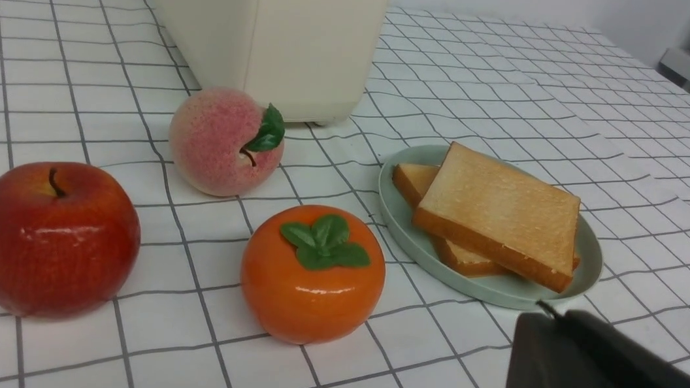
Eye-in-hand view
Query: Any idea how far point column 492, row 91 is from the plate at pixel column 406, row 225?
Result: 352 mm
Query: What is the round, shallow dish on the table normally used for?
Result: Holding or serving food.
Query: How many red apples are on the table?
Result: There is one red apple.
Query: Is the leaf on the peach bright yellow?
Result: No, the leaf on the peach is green.
